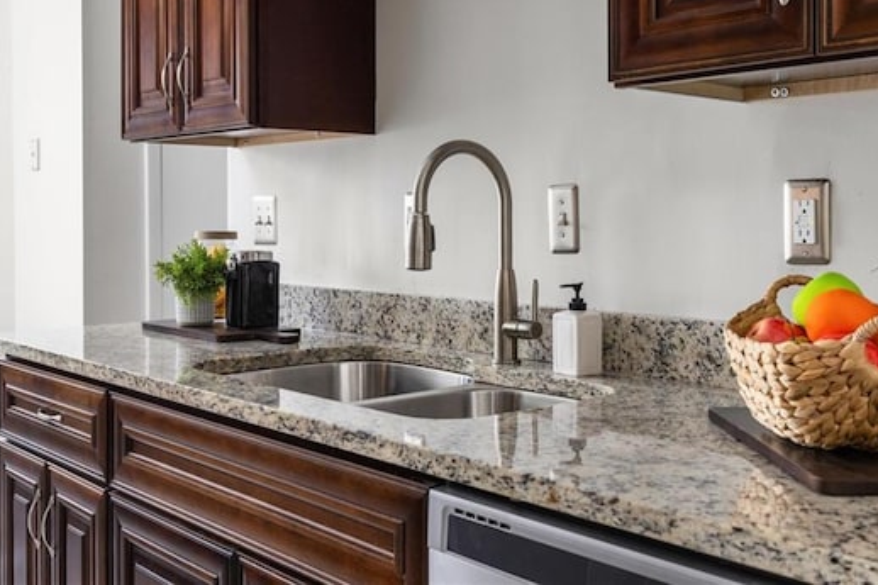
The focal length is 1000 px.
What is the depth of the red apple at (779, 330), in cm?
122.5
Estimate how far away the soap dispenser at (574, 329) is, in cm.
182.0
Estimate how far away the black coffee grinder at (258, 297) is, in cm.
243.6
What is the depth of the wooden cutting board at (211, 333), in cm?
232.4
